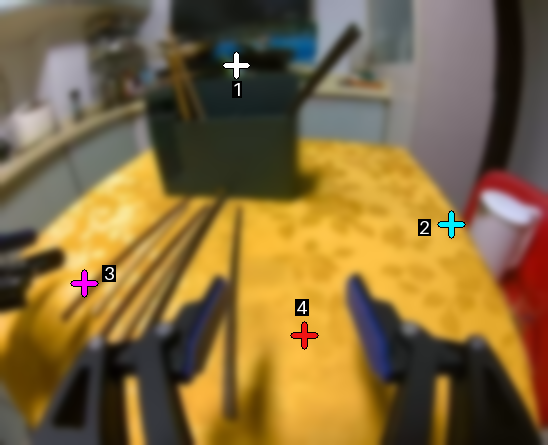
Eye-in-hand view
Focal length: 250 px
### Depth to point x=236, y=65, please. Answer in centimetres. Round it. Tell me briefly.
The camera sees point x=236, y=65 at a depth of 130 cm.

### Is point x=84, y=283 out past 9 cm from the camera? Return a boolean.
true

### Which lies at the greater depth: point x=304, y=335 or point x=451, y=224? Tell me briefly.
When point x=304, y=335 and point x=451, y=224 are compared by camera distance, the farther is point x=451, y=224.

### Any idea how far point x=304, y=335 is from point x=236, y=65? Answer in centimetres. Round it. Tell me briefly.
The segment joining point x=304, y=335 and point x=236, y=65 has a length of 157 cm.

